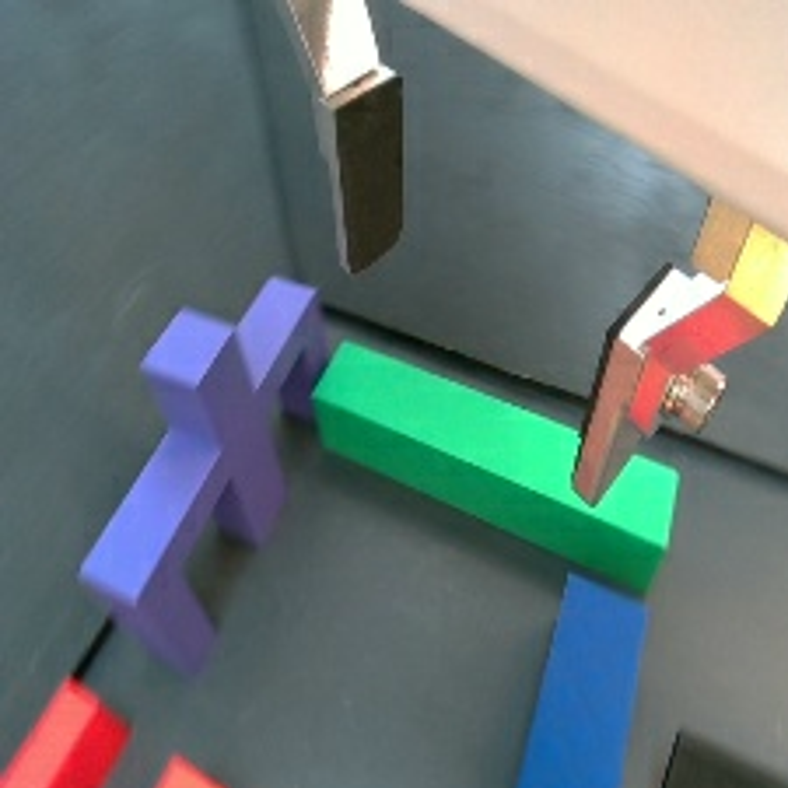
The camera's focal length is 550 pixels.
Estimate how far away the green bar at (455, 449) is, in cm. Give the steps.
Physical size: about 19.5 cm
Endpoints: (315, 392), (666, 535)
Size in pixels = sqrt((666 - 315)^2 + (535 - 392)^2) = 379 px
Distance from the camera = focal length * physical size / size in pixels = 550 * 19.5 / 379 = 28.3 cm
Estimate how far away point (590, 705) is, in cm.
22.7
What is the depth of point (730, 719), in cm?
25.9
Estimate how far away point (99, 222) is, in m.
0.307
